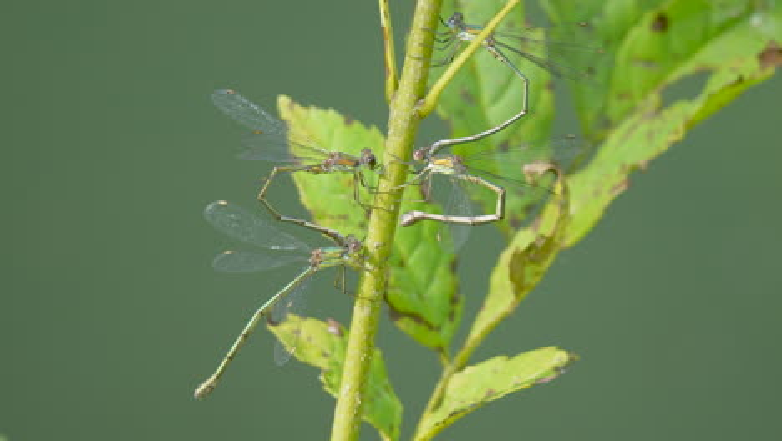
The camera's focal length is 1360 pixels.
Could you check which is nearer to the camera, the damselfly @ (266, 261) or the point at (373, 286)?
the point at (373, 286)
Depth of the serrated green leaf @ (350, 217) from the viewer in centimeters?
approx. 23.5 cm
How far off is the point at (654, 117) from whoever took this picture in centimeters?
approx. 25.0 cm
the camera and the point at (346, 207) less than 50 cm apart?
yes
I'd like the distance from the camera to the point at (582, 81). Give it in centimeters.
approx. 25.8 cm
